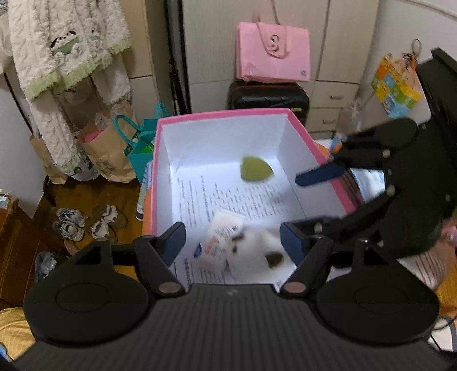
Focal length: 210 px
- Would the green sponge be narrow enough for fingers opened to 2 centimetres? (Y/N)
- N.
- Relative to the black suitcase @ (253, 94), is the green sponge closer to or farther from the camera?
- Closer.
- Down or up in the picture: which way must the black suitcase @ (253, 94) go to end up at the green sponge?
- Down.
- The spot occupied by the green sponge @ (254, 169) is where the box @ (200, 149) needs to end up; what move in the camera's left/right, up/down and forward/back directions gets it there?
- 8.9 centimetres to the right, 3.2 centimetres down, 1.0 centimetres forward.
